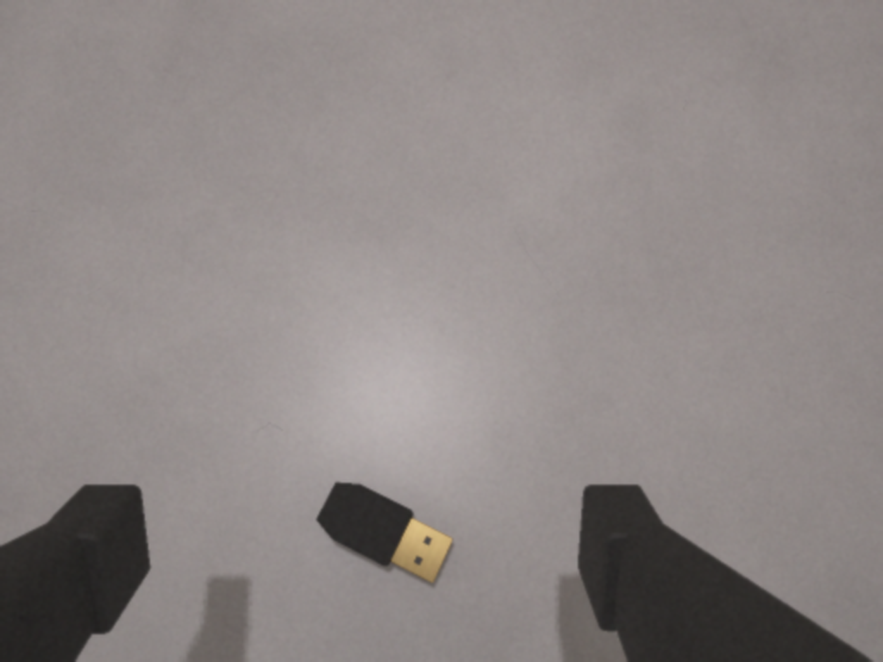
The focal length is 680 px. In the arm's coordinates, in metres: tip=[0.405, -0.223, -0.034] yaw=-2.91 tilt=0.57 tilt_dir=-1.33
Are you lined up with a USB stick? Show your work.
USB stick: pixel (382, 530)
Going straight down, the gripper lands at: (386, 533)
Error right in the image: about -0.001 m
Error up in the image: about 0.000 m
Image right, in the arm's axes = (cos(yaw), sin(yaw)) = (cos(-2.91), sin(-2.91)) = (-0.973, -0.230)
Image up, in the arm's axes = (-sin(yaw), cos(yaw)) = (0.230, -0.973)
Move = error right * image right + error up * image up = -0.001 * (-0.973, -0.230) + 0.000 * (0.230, -0.973) = (0.001, 0.000) m
Target = tip + move = (0.405, -0.223) + (0.001, 0.000) = (0.406, -0.223) m
Distance to move = sqrt(0.001^2 + 0.000^2) = 0.001 m
Lined up (within 0.02 m)? 0.001 < 0.02, so yes
